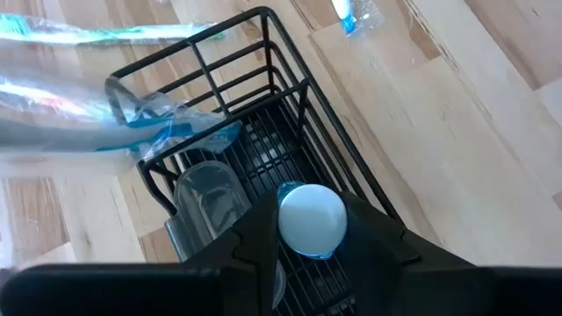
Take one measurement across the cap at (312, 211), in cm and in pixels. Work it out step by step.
Actual size ≈ 2.3 cm
Opposite edges: (312, 183), (312, 258)
Size in pixels = 258 - 183 = 75 px
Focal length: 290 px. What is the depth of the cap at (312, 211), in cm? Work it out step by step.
Depth = focal length · actual size / size in pixels = 290 · 2.3 / 75 = 8.9 cm
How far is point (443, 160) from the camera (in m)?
0.21
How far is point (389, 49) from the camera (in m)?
0.23
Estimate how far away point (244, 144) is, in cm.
20.6
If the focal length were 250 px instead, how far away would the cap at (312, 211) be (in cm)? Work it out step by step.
Depth = focal length · actual size / size in pixels = 250 · 2.3 / 75 = 7.7 cm
